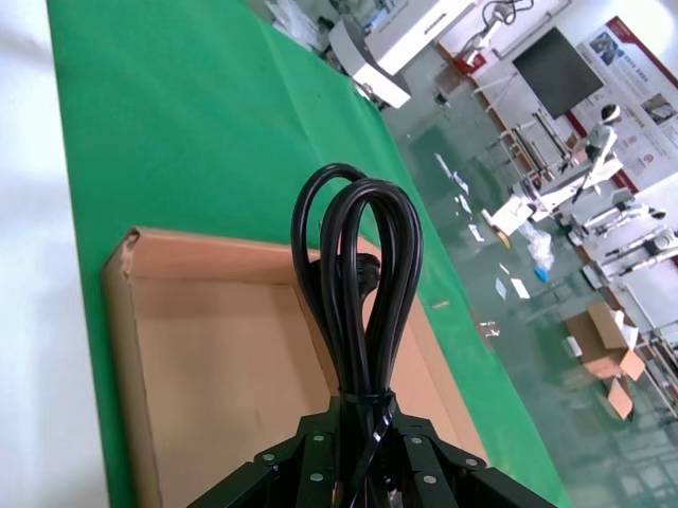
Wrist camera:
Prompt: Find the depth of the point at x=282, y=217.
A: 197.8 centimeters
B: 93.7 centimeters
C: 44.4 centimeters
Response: C

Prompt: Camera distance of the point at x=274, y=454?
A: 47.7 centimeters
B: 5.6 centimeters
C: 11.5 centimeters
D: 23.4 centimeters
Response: C

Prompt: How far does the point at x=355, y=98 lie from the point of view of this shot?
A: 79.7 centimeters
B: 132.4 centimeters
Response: A

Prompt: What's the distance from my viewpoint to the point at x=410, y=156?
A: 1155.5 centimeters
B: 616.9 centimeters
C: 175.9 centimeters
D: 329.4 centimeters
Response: D

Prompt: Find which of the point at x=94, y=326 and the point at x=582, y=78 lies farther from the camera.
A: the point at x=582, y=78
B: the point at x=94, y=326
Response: A

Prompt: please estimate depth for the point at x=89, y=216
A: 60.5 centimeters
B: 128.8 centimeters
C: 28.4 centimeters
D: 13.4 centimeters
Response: C

